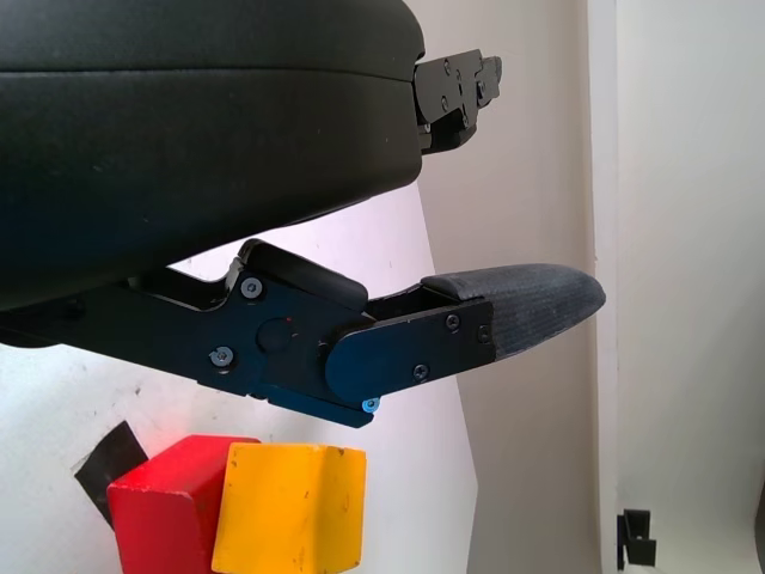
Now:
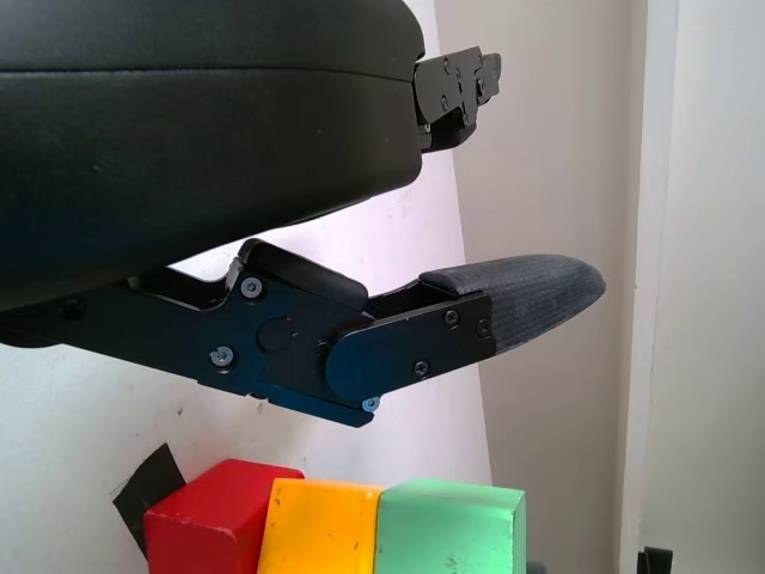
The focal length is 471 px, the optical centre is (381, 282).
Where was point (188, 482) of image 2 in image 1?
[151, 457]
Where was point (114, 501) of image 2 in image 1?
[75, 475]
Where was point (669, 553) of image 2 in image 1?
[647, 513]
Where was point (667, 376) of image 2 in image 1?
[632, 342]
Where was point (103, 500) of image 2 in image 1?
[64, 474]
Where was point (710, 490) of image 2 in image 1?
[680, 449]
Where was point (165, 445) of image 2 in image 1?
[124, 423]
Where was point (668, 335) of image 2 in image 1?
[631, 303]
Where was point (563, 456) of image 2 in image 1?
[540, 428]
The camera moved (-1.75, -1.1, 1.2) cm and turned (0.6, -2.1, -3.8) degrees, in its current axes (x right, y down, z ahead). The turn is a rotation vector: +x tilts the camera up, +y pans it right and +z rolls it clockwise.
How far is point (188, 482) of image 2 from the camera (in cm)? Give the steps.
Same point in image 1: (151, 457)
Lens distortion: small
Corrected for the turn = (151, 457) rotated by (-0.6, 2.1, 3.8) degrees = (160, 445)
Shift in y = 445 - 482 = -37 px
Pixels from centre = 445 - 282 = 163 px
Depth = (focal length * move down - pixels from centre * move ahead) / shift = (471 * (-1.1) - 163 * 1.2) / (-37) = (-518.1 - 195.6) / (-37) = -713.7 / (-37) = 19.3 cm
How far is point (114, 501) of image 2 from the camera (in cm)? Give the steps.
Same point in image 1: (75, 475)
Lens distortion: small
Corrected for the turn = (75, 475) rotated by (-0.6, 2.1, 3.8) degrees = (86, 456)
Shift in y = 456 - 501 = -45 px
Pixels from centre = 456 - 282 = 174 px
Depth = (focal length * move down - pixels from centre * move ahead) / shift = (471 * (-1.1) - 174 * 1.2) / (-45) = (-518.1 - 208.8) / (-45) = -726.9 / (-45) = 16.2 cm
